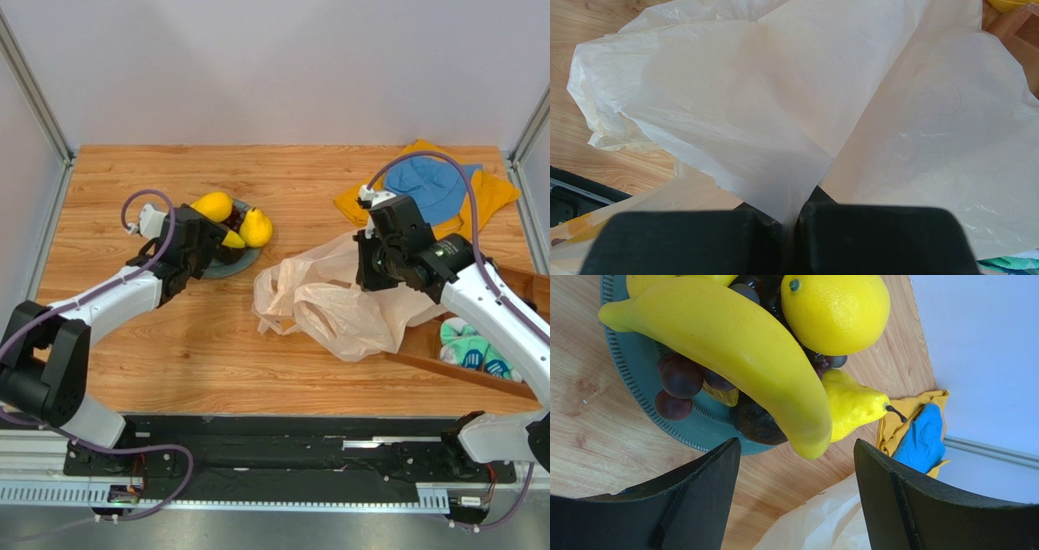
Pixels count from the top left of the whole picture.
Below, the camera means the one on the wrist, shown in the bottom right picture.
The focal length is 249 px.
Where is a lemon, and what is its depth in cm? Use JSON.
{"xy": [835, 310], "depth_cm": 14.3}
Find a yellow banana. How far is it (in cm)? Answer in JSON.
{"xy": [740, 349], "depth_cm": 10.5}
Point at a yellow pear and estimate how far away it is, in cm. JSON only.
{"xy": [851, 403], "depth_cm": 21.7}
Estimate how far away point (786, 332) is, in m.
0.12
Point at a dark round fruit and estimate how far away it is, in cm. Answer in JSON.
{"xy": [754, 423], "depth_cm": 18.9}
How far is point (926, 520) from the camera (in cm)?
6.6
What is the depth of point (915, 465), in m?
0.58
